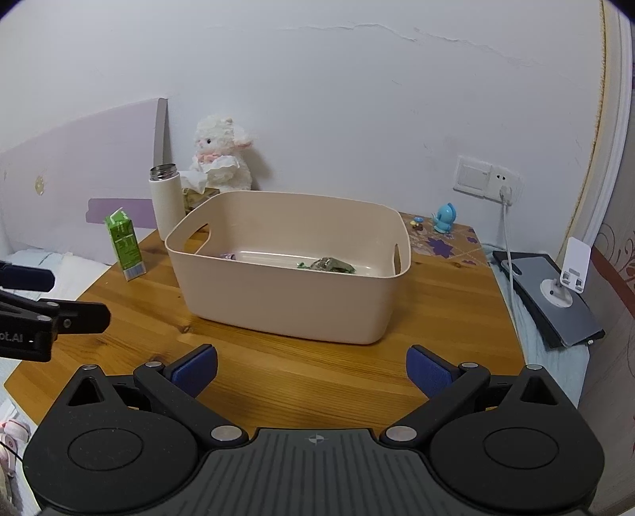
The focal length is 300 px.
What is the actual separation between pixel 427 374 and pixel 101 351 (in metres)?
0.409

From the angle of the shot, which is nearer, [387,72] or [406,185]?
[387,72]

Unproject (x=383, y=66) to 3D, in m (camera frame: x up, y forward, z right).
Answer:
(0.470, 0.524, 0.143)

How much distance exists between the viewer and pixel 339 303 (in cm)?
31.2

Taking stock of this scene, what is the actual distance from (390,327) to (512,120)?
0.581m

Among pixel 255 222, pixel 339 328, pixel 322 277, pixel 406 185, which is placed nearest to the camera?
pixel 322 277

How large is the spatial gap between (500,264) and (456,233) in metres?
0.138

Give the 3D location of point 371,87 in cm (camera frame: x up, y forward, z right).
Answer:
(43.0, 56.0, 11.9)

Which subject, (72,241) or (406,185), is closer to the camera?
(406,185)

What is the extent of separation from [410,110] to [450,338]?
0.505m

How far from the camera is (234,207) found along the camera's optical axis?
1.555 feet

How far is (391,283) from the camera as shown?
29.5 cm

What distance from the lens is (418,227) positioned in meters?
0.653

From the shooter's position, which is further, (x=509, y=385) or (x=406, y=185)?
(x=406, y=185)

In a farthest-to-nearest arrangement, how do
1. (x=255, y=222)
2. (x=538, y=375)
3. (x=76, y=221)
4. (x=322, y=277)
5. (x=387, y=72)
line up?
(x=76, y=221)
(x=387, y=72)
(x=255, y=222)
(x=322, y=277)
(x=538, y=375)

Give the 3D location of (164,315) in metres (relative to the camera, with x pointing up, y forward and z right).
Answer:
(-0.055, 0.389, -0.226)

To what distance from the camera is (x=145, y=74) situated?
0.596 m

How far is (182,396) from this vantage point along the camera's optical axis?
0.070 metres

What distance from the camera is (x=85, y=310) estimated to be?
128mm

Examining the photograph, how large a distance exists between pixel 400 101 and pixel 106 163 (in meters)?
0.861

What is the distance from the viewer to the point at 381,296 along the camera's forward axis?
30.4 cm

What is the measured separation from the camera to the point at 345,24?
1.562 feet

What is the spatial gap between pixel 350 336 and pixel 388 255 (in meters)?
0.155
